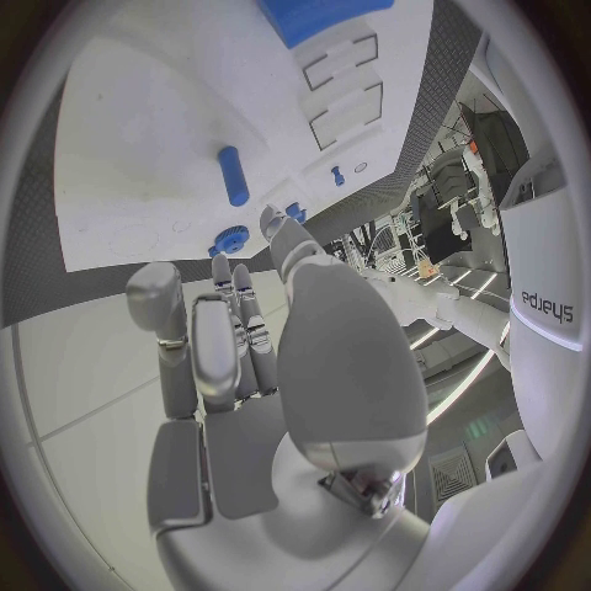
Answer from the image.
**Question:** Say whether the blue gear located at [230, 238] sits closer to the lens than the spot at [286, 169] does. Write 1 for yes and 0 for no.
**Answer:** 0

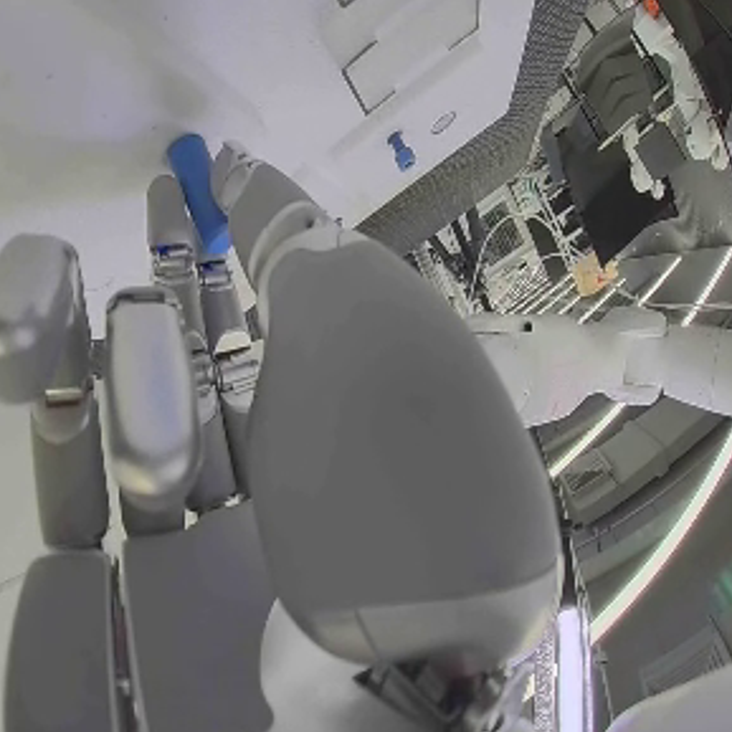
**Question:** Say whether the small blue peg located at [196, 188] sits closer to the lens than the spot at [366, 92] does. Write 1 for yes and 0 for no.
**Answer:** 1

